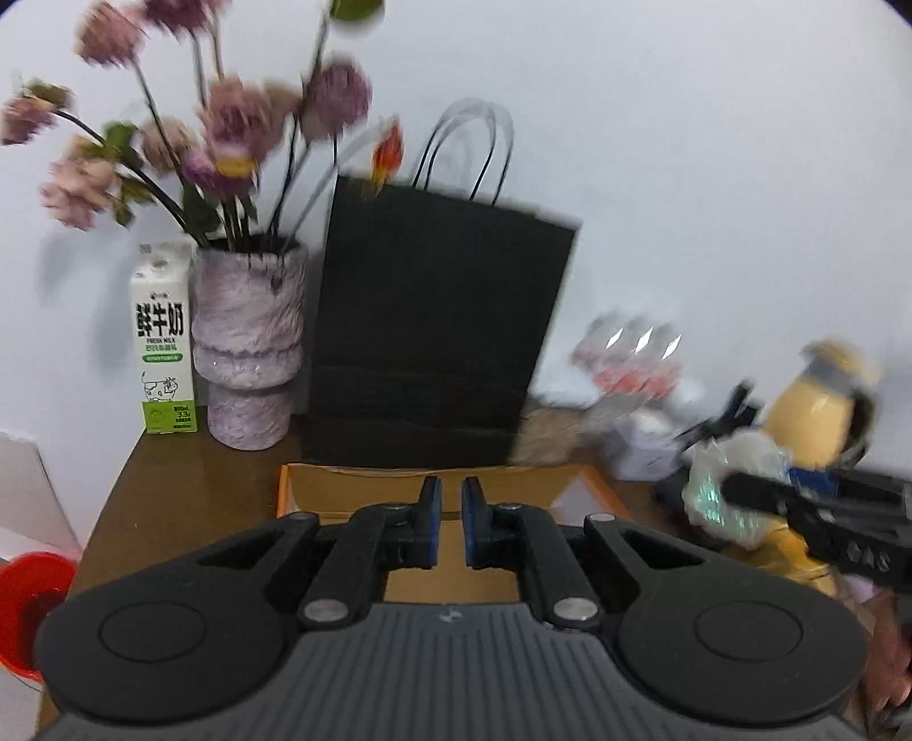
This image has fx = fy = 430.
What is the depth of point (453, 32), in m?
0.378
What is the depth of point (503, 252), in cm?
42.1
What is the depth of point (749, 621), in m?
0.046
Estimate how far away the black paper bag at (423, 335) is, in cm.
47.2
